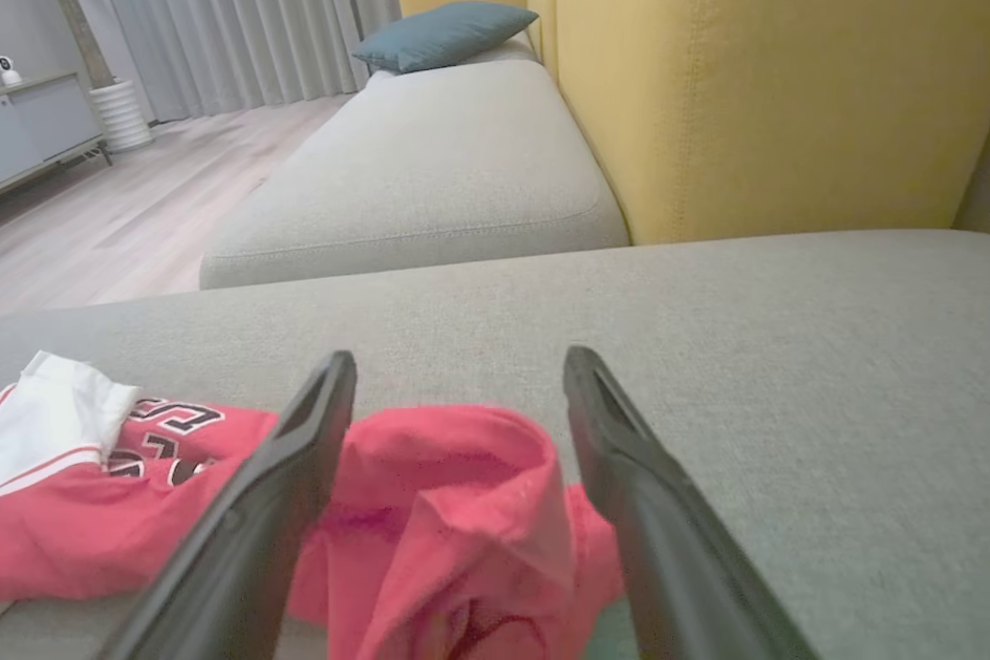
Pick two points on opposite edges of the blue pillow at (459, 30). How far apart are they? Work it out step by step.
Real size ≈ 52.9 cm
Opposite edges: (367, 61), (524, 9)
Size in pixels = √((524 - 367)² + (61 - 9)²) = 165 px
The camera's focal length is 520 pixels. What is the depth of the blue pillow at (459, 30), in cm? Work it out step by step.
Depth = focal length · real size / size in pixels = 520 · 52.9 / 165 = 166.7 cm
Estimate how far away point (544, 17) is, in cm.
155.9
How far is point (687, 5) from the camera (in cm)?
44.5
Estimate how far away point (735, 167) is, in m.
0.489
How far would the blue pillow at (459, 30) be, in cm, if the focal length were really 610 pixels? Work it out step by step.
Depth = focal length · real size / size in pixels = 610 · 52.9 / 165 = 195.6 cm
